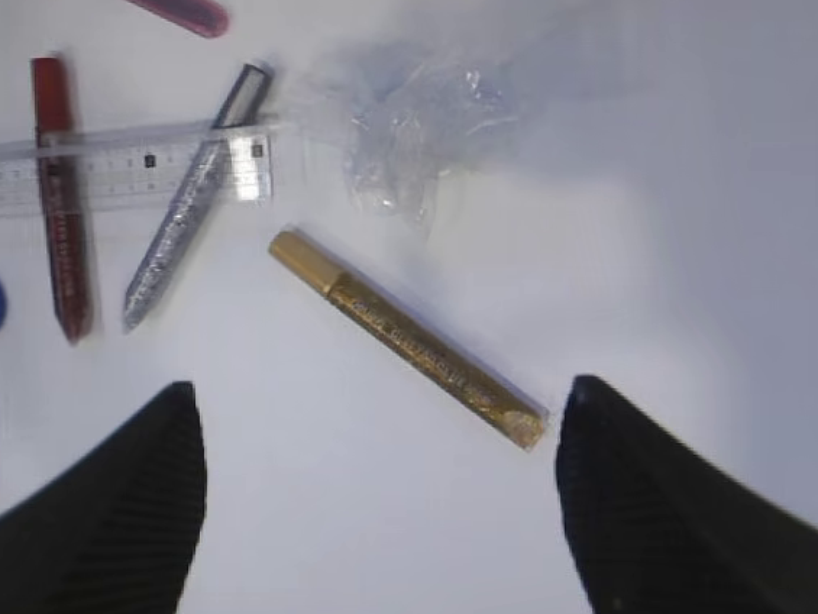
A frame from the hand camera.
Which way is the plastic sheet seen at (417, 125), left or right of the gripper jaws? Right.
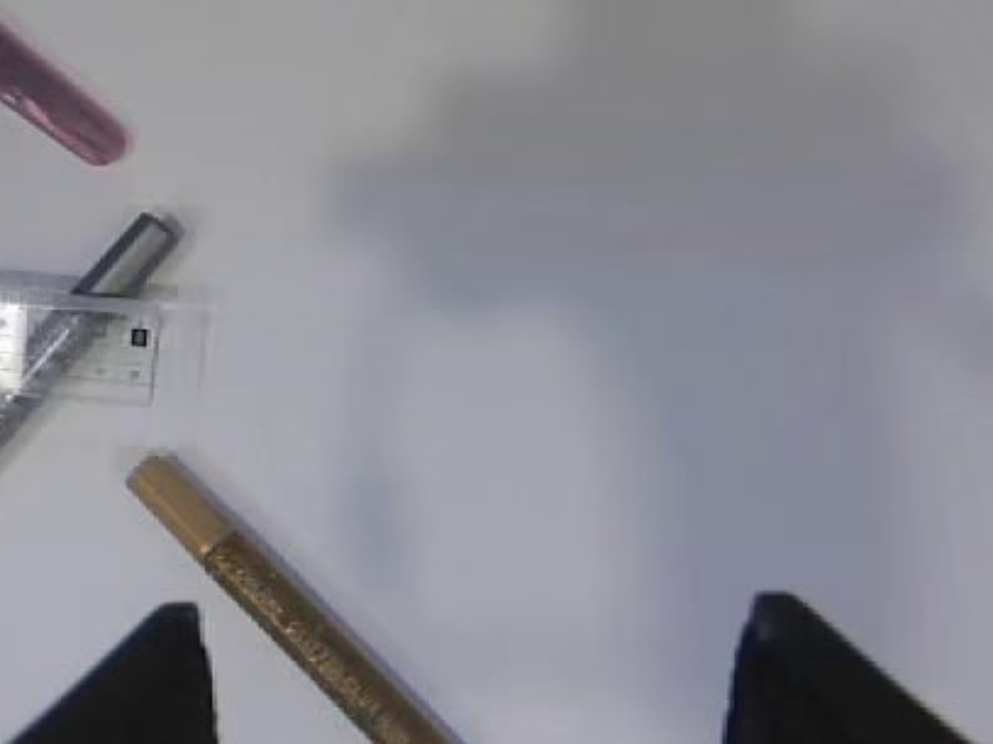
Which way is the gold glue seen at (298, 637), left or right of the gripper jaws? Left.
